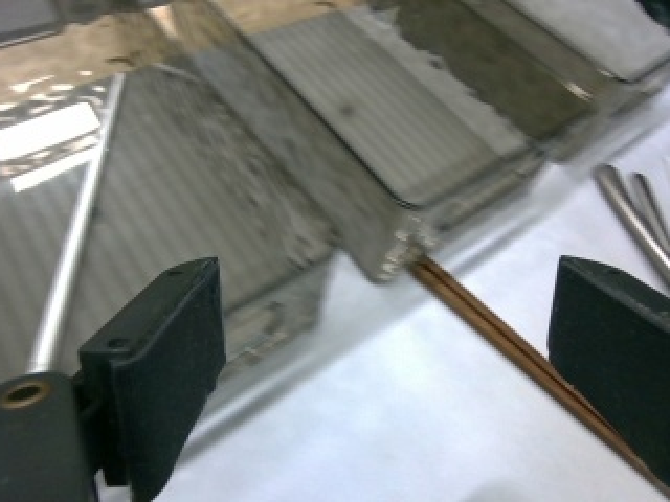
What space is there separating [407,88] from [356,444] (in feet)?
0.885

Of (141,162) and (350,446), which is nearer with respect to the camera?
(350,446)

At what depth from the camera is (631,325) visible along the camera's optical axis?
0.074 metres

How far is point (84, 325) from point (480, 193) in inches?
8.64

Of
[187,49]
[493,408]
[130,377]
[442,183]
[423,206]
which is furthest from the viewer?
[187,49]

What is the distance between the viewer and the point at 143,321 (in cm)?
7.4

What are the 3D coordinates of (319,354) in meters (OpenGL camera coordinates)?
(-0.008, -0.055, -0.241)

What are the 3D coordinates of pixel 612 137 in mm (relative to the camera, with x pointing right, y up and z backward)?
(229, 94, -364)

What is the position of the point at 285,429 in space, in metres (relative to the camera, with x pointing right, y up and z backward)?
(-0.023, -0.086, -0.219)

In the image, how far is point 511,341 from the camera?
25.4 cm

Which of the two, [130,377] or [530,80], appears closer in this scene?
[130,377]

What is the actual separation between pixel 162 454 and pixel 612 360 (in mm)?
78

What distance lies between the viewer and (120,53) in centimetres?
33.3

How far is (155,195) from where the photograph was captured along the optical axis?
279mm

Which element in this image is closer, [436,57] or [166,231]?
[166,231]

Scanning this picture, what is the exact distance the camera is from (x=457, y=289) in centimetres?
26.7

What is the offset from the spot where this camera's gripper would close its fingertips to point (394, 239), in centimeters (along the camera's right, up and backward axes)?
(1.6, 1.3, -11.1)

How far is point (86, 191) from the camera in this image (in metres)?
0.274

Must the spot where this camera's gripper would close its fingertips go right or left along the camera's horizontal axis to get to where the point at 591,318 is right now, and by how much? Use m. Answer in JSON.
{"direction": "right", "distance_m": 0.035}

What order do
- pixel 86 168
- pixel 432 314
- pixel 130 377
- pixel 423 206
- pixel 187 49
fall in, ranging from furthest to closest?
pixel 187 49, pixel 86 168, pixel 432 314, pixel 423 206, pixel 130 377

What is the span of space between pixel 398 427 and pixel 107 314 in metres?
0.159

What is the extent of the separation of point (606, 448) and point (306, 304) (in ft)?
0.578

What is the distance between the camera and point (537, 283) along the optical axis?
0.922 feet

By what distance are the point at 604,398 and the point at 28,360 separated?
0.791 ft

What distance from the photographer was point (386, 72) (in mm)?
369

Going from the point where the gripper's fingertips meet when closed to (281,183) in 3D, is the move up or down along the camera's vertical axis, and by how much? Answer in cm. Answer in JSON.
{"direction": "up", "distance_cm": 3.9}

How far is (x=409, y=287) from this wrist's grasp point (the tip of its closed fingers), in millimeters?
159
